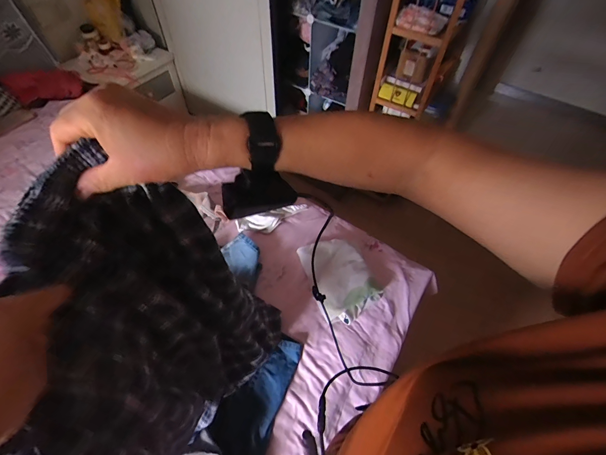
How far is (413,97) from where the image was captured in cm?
129.6

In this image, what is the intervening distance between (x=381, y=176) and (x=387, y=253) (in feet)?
2.477

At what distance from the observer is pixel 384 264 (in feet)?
3.213

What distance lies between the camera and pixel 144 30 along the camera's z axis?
67.15 inches

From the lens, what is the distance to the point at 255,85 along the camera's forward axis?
161.2 centimetres

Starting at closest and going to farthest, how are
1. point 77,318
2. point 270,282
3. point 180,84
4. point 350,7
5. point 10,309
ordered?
point 10,309
point 77,318
point 270,282
point 350,7
point 180,84

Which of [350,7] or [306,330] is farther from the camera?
[350,7]

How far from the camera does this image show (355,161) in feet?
0.959

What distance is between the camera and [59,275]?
0.883ft

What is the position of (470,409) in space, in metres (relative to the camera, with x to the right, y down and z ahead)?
(0.109, 0.119, 0.199)

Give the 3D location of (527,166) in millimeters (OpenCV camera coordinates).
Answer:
(180, -49, 243)

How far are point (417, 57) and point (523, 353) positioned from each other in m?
1.345

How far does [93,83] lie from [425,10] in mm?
1514

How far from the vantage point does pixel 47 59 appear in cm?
141.4

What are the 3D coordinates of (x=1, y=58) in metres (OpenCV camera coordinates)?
(-1.265, -0.708, 1.279)

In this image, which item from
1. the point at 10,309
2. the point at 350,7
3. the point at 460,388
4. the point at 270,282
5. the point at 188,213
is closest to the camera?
the point at 10,309

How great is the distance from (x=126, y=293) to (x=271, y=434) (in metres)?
0.542

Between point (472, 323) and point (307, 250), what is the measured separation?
33.14 inches

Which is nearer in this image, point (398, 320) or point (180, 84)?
point (398, 320)

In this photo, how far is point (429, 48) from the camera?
3.915 feet

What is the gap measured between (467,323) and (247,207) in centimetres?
131.7

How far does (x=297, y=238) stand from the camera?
41.01 inches
